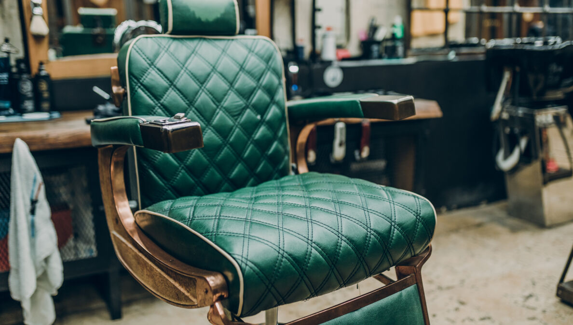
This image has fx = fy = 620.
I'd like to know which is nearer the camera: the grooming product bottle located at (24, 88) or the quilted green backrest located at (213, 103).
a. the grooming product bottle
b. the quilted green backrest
b
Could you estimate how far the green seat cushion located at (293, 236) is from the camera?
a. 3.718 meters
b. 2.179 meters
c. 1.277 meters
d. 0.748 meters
c
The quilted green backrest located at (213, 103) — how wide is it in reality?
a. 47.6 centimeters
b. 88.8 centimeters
a
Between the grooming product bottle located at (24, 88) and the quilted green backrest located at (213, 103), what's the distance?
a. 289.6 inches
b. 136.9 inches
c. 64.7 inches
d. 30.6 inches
d
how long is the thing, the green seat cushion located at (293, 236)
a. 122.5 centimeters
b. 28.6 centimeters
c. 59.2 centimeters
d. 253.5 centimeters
c
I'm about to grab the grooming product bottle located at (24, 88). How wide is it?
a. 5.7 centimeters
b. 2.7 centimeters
a
